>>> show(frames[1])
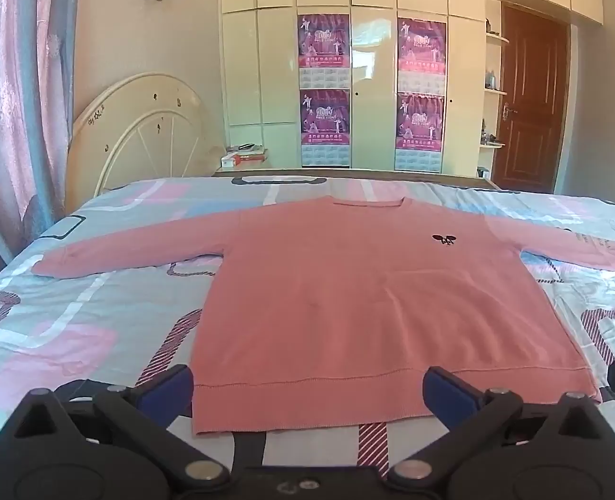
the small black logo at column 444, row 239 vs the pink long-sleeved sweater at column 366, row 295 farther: The small black logo
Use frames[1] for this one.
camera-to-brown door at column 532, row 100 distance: 2707 mm
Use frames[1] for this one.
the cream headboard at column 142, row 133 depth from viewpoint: 1424 mm
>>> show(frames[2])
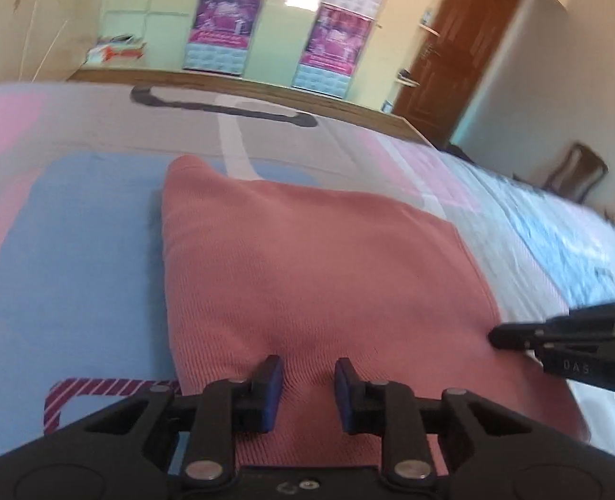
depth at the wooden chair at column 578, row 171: 2093 mm
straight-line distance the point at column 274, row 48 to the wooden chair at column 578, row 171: 2389 mm
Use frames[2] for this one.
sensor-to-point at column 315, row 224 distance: 236 mm
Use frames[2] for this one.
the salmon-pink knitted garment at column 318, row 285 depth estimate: 190 mm
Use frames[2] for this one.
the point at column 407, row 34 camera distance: 2157 mm
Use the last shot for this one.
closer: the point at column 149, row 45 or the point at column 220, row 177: The point at column 220, row 177
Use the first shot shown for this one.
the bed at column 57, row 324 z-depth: 394 mm
